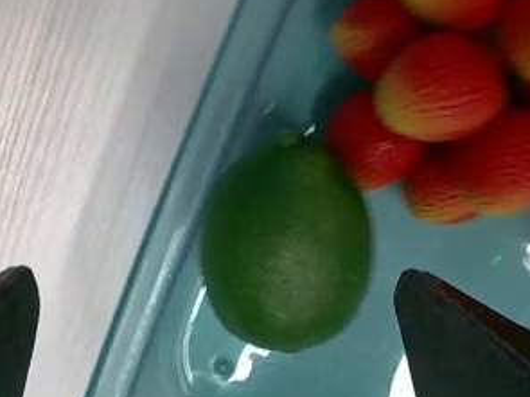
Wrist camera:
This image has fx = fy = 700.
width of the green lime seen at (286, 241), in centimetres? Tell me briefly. Around 6.3 cm, I'd say.
